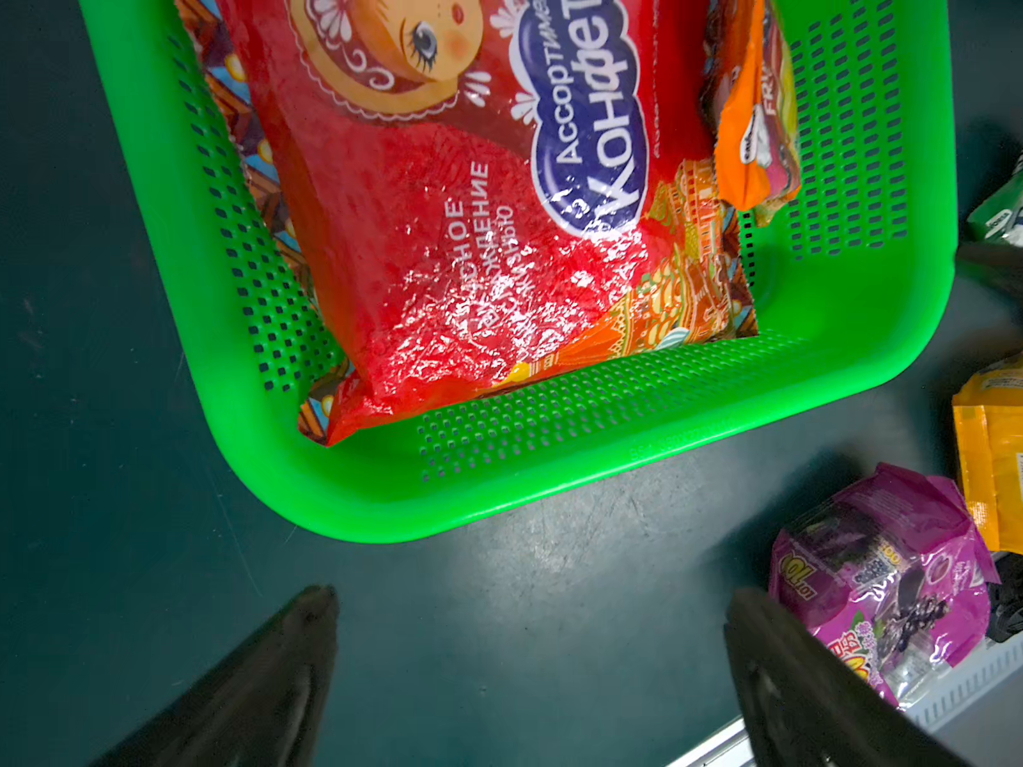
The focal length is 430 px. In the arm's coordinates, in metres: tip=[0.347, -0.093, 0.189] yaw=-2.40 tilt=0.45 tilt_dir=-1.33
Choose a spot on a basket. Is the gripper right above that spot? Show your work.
Basket: pixel (848, 264)
Spot straight below the gripper: (489, 494)
Gap right in the picture ≈ 0.235 m
Gap up in the picture ≈ 0.101 m
Picture right, in the arm's axes = (cos(yaw), sin(yaw)) = (cos(-2.40), sin(-2.40)) = (-0.737, -0.675)
Picture up, in the arm's axes = (-sin(yaw), cos(yaw)) = (0.675, -0.737)
Move = gap right × picture right + gap up × picture up = 0.235 × (-0.737, -0.675) + 0.101 × (0.675, -0.737) = (-0.105, -0.233) m
Target = tip + move = (0.347, -0.093) + (-0.105, -0.233) = (0.242, -0.326) m
Length of the move = √((-0.105)² + (-0.233)²) = 0.256 m
Lined up (within 0.02 m)? 0.256 ≥ 0.02, so no
